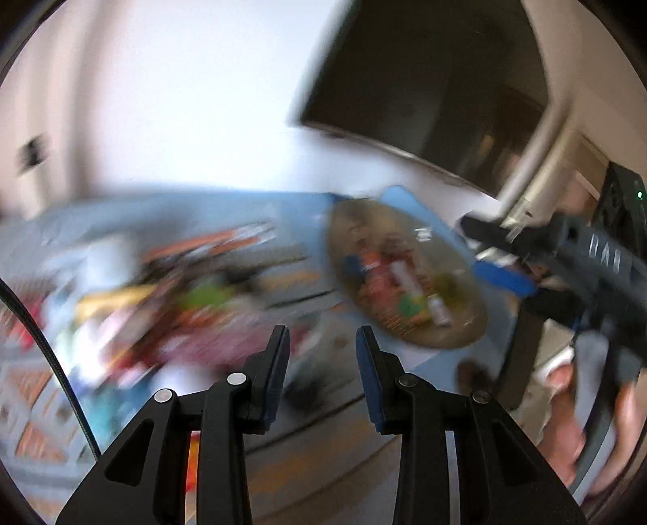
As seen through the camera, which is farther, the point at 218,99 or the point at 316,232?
the point at 316,232

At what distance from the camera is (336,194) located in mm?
495

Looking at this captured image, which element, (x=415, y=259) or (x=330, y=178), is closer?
(x=415, y=259)

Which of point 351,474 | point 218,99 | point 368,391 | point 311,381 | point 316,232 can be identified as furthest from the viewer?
point 316,232

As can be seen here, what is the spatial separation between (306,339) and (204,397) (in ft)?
0.559

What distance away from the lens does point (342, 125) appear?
0.270 metres

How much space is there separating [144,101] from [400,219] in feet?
1.382

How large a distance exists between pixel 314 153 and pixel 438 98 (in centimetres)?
23.4

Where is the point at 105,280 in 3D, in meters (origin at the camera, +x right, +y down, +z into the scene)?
(-0.171, 0.008, 0.146)

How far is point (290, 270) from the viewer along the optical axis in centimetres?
29.4

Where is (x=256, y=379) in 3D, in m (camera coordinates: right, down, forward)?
(-0.021, 0.037, 0.078)

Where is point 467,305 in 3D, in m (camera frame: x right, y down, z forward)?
(0.228, 0.052, 0.331)

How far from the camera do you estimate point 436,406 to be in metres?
0.059

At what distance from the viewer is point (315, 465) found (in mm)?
153

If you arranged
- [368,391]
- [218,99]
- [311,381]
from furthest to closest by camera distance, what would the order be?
[218,99], [311,381], [368,391]

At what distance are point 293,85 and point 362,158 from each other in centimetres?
21.6

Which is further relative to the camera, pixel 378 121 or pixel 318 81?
pixel 378 121

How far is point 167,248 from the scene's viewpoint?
230mm

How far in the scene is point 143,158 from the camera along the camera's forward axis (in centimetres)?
25.7

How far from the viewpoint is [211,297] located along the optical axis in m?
0.216

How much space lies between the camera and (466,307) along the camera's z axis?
0.330m

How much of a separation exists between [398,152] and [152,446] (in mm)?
418

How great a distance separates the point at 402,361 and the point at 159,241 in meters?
0.302
